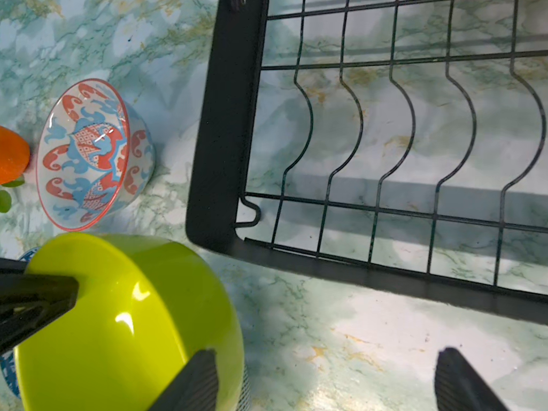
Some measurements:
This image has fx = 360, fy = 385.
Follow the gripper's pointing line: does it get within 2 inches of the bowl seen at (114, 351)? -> no
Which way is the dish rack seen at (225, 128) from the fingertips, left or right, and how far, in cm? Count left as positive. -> 6.3
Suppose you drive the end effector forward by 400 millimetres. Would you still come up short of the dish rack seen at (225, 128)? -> no
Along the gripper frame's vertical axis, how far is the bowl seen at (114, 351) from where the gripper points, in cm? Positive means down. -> 7.5
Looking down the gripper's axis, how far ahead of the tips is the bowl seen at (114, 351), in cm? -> 6.2
